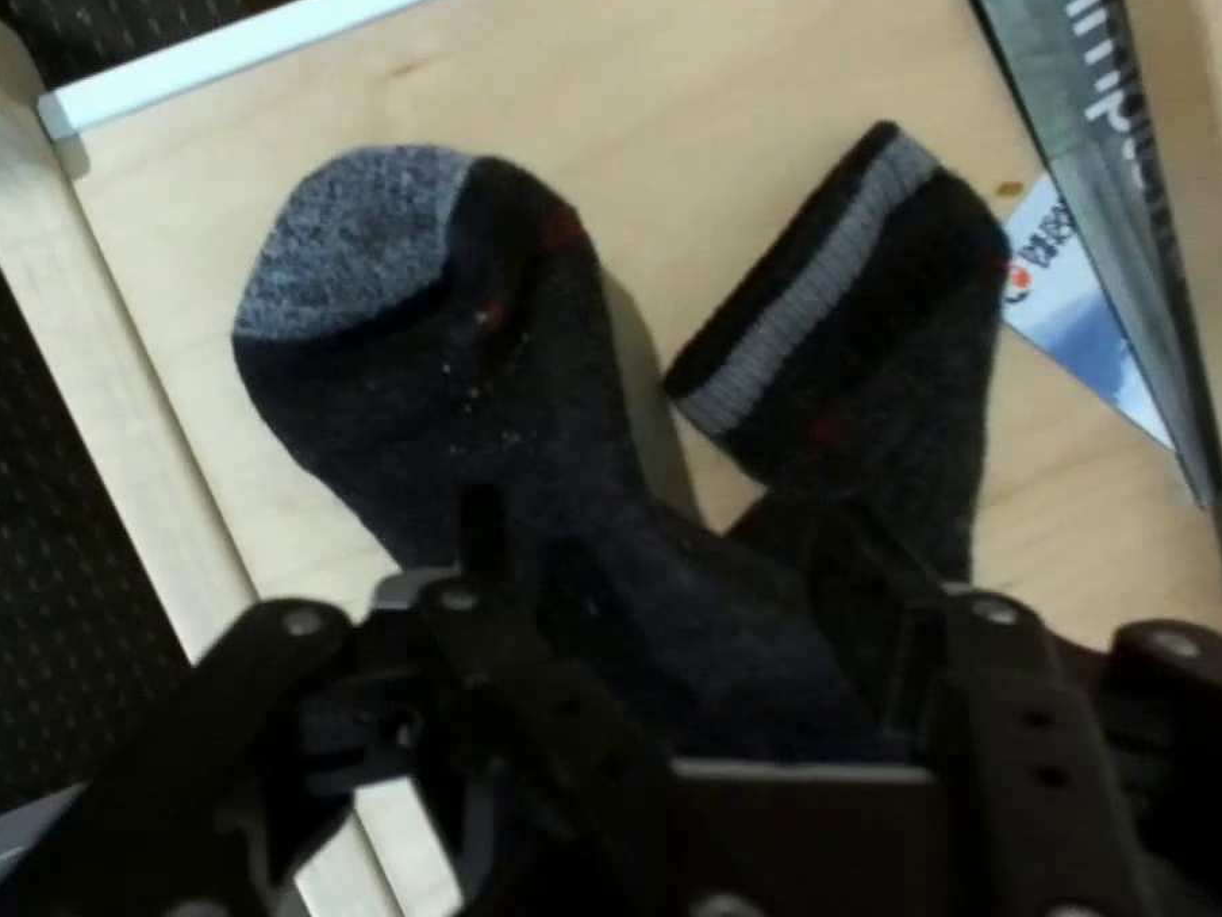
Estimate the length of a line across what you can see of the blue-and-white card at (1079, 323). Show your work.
Actual size: about 2.0 cm
Opposite edges: (1033, 344), (1112, 309)
Size in the image = sqrt((1112 - 1033)^2 + (344 - 309)^2) = 86 px
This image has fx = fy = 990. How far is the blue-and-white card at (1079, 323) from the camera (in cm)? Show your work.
Distance from the camera = focal length * actual size / size in the image = 990 * 2.0 / 86 = 23.0 cm
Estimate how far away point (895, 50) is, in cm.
21.6
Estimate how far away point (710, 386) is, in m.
0.21
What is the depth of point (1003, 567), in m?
0.24
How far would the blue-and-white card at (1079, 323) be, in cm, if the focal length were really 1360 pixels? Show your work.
Distance from the camera = focal length * actual size / size in the image = 1360 * 2.0 / 86 = 31.6 cm
